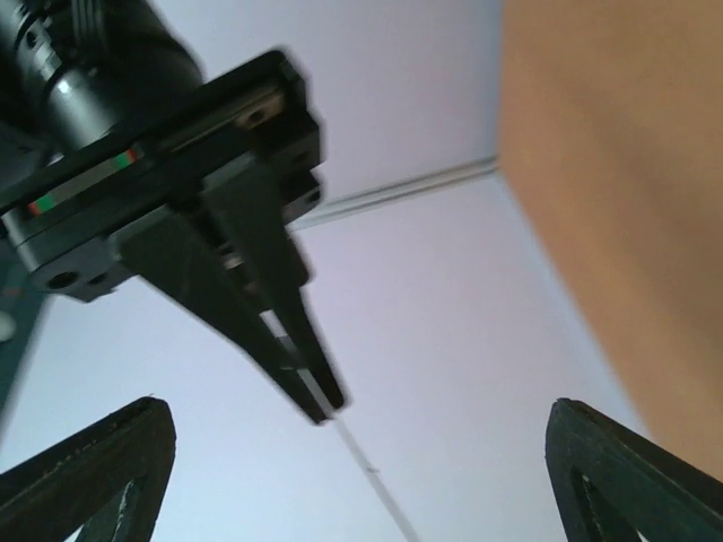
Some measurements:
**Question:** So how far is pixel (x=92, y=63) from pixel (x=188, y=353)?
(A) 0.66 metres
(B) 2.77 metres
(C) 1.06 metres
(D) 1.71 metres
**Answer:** A

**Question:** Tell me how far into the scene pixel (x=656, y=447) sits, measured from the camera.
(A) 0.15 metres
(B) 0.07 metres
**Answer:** B

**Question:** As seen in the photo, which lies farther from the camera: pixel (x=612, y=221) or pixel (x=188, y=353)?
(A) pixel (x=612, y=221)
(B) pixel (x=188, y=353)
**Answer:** B

